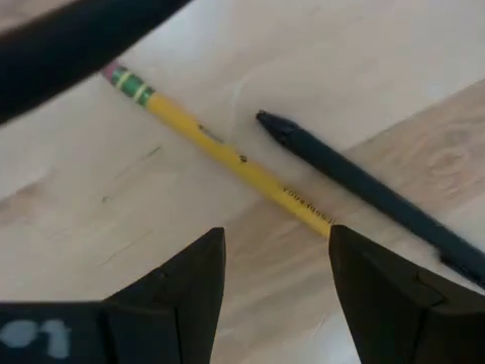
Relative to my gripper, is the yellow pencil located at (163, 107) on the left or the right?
left
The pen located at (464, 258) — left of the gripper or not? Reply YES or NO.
NO
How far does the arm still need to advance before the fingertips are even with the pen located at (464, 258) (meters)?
0.03
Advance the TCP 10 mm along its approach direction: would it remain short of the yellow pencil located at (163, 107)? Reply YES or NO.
YES
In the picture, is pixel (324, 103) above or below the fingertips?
above
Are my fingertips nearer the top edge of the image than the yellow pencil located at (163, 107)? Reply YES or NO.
NO
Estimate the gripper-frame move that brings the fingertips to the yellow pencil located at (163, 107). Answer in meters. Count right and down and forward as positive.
-0.04, -0.04, 0.03
